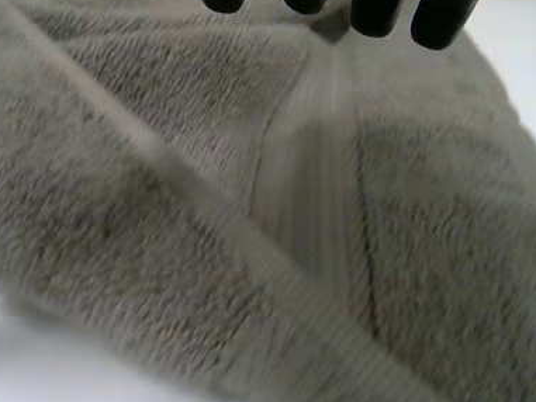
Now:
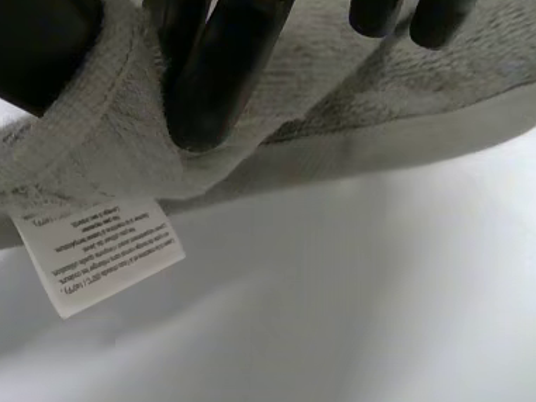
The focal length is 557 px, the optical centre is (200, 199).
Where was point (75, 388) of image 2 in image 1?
out of view
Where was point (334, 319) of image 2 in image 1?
out of view
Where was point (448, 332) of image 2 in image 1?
out of view
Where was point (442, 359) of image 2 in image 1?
out of view
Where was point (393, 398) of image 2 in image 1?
out of view
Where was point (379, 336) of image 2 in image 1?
out of view
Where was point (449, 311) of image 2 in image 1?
out of view
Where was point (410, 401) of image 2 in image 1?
out of view
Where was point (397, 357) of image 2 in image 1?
out of view
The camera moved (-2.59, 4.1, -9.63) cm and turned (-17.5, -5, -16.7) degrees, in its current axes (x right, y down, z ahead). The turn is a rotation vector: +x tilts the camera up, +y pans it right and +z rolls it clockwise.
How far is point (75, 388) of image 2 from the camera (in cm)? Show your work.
Same point in image 1: out of view, so can't triangulate
Estimated depth ≈ 23.6 cm
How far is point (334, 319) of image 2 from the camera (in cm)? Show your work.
Same point in image 1: out of view, so can't triangulate
Estimated depth ≈ 24.4 cm
